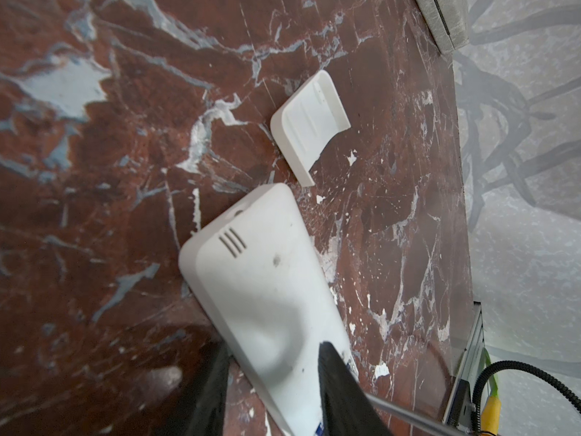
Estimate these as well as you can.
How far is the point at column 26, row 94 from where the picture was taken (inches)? 2.3 in
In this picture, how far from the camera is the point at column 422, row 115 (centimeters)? 31.3 cm
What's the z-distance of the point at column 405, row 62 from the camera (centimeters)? 27.3 cm
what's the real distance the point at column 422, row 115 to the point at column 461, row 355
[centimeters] 35.3 cm
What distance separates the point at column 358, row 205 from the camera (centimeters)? 18.5 cm
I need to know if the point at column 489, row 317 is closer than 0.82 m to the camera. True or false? true
